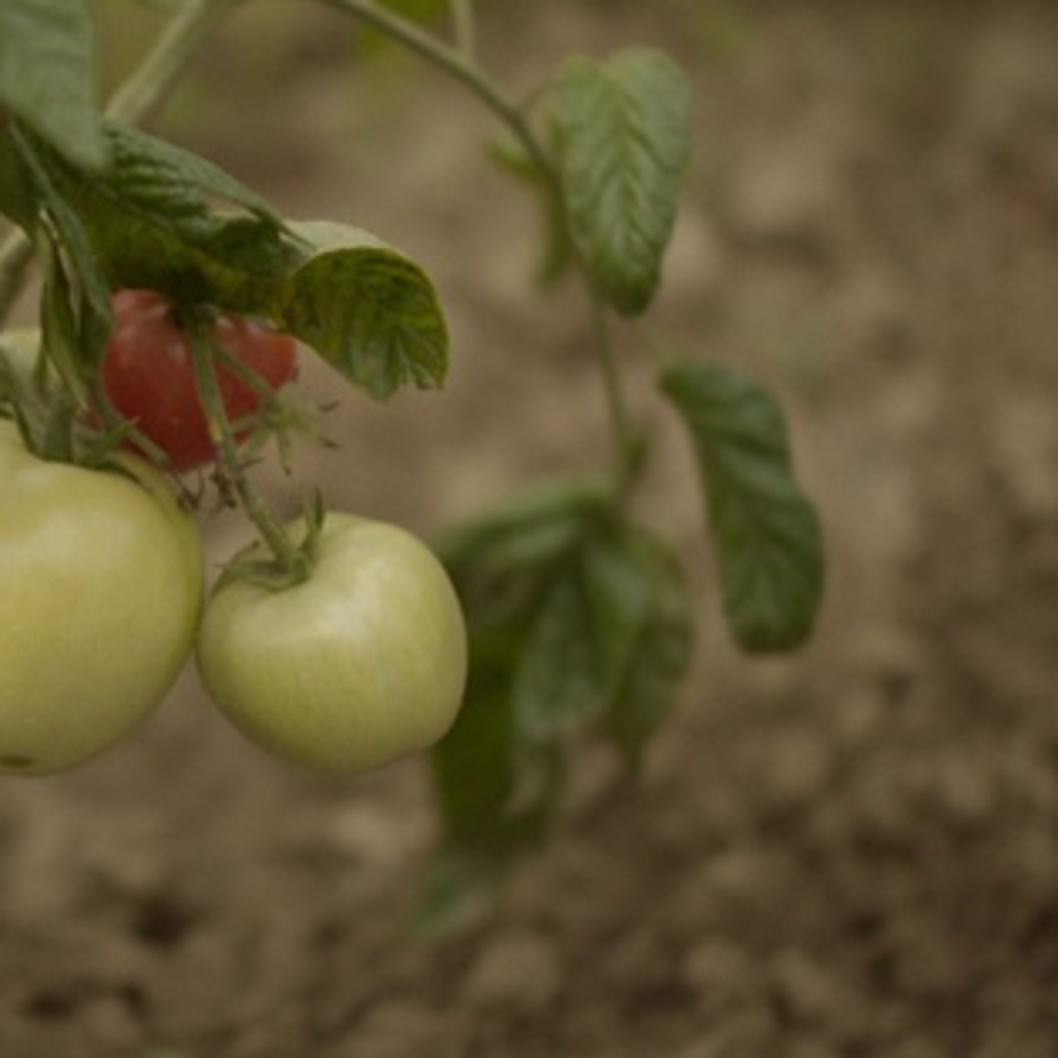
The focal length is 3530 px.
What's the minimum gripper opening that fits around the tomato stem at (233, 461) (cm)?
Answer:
That'd be about 0.5 cm.
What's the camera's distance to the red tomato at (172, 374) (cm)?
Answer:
Depth: 76.5 cm.
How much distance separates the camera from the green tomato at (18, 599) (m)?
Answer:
0.719 m from the camera.
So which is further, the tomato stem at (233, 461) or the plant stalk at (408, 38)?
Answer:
The plant stalk is further away.
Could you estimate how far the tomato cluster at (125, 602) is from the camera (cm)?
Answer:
Roughly 72.6 cm.
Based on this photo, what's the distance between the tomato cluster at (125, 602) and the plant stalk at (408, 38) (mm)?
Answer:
roughly 203 mm
